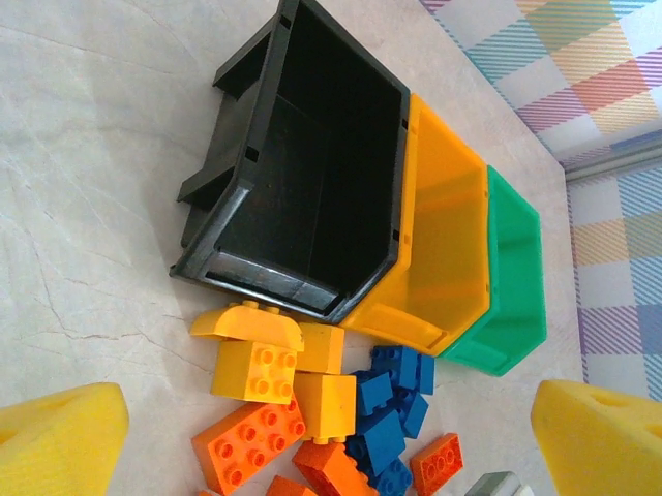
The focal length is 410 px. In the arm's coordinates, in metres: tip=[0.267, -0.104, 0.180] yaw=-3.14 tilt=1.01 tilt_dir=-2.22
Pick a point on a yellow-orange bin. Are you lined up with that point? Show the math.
Yellow-orange bin: pixel (432, 293)
Spot straight below the gripper: (104, 385)
Gap right in the picture ≈ 0.250 m
Gap up in the picture ≈ 0.073 m
Picture right, in the arm's axes = (cos(yaw), sin(yaw)) = (cos(-3.14), sin(-3.14)) = (-1.000, -0.002)
Picture up, in the arm's axes = (-sin(yaw), cos(yaw)) = (0.002, -1.000)
Move = gap right * picture right + gap up * picture up = 0.250 * (-1.000, -0.002) + 0.073 * (0.002, -1.000) = (-0.250, -0.073) m
Target = tip + move = (0.267, -0.104) + (-0.250, -0.073) = (0.017, -0.177) m
Distance to move = sqrt((-0.250)^2 + (-0.073)^2) = 0.260 m
Lined up (within 0.02 m)? 0.260 >= 0.02, so no
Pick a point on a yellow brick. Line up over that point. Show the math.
Yellow brick: pixel (253, 371)
Spot straight below the gripper: (104, 385)
Gap right in the picture ≈ 0.063 m
Gap up in the picture ≈ 0.007 m
Picture right, in the arm's axes = (cos(yaw), sin(yaw)) = (cos(-3.14), sin(-3.14)) = (-1.000, -0.002)
Picture up, in the arm's axes = (-sin(yaw), cos(yaw)) = (0.002, -1.000)
Move = gap right * picture right + gap up * picture up = 0.063 * (-1.000, -0.002) + 0.007 * (0.002, -1.000) = (-0.063, -0.007) m
Target = tip + move = (0.267, -0.104) + (-0.063, -0.007) = (0.204, -0.111) m
Distance to move = sqrt((-0.063)^2 + (-0.007)^2) = 0.063 m
Lined up already (within 0.02 m)? 0.063 >= 0.02, so no
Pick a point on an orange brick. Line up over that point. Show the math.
Orange brick: pixel (253, 434)
Spot straight below the gripper: (104, 385)
Gap right in the picture ≈ 0.077 m
Gap up in the picture ≈ -0.028 m
Picture right, in the arm's axes = (cos(yaw), sin(yaw)) = (cos(-3.14), sin(-3.14)) = (-1.000, -0.002)
Picture up, in the arm's axes = (-sin(yaw), cos(yaw)) = (0.002, -1.000)
Move = gap right * picture right + gap up * picture up = 0.077 * (-1.000, -0.002) + (-0.028) * (0.002, -1.000) = (-0.077, 0.028) m
Target = tip + move = (0.267, -0.104) + (-0.077, 0.028) = (0.190, -0.076) m
Distance to move = sqrt((-0.077)^2 + 0.028^2) = 0.082 m
Lined up already (within 0.02 m)? 0.082 >= 0.02, so no
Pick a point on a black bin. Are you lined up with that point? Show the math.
Black bin: pixel (295, 193)
Spot straight below the gripper: (104, 385)
Gap right in the picture ≈ 0.114 m
Gap up in the picture ≈ 0.138 m
Picture right, in the arm's axes = (cos(yaw), sin(yaw)) = (cos(-3.14), sin(-3.14)) = (-1.000, -0.002)
Picture up, in the arm's axes = (-sin(yaw), cos(yaw)) = (0.002, -1.000)
Move = gap right * picture right + gap up * picture up = 0.114 * (-1.000, -0.002) + 0.138 * (0.002, -1.000) = (-0.114, -0.138) m
Target = tip + move = (0.267, -0.104) + (-0.114, -0.138) = (0.153, -0.242) m
Distance to move = sqrt((-0.114)^2 + (-0.138)^2) = 0.179 m
Lined up (within 0.02 m)? 0.179 >= 0.02, so no
